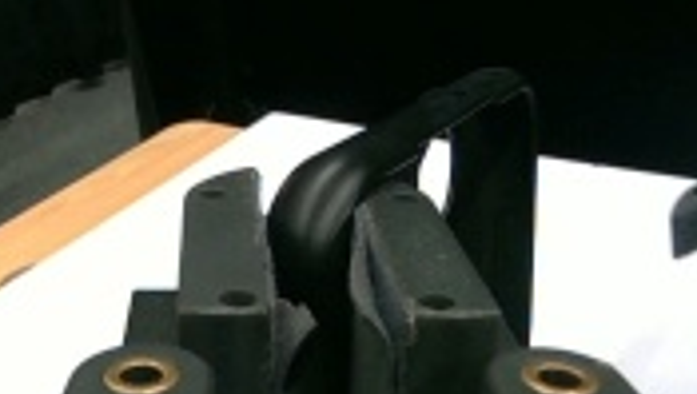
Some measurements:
- Answer this for the image: the surface at (53, 304) closer to the camera than the surface at (260, 288)?
[A] No [B] Yes
- [A]
- Report the depth value at the surface at (65, 101).
[A] 222.1 inches [B] 102.0 inches [C] 46.9 inches
- [B]
- From the camera, how far is the surface at (583, 284)?
[A] 58.6 inches [B] 18.2 inches [C] 32.7 inches [D] 10.2 inches
- [B]
- What is the distance between the camera and the surface at (225, 328)?
[A] 3.3 inches [B] 7.0 inches
- [A]
- The surface at (623, 280) is how far from the camera?
[A] 18.2 inches [B] 104.2 inches [C] 58.3 inches [D] 32.6 inches
- [A]
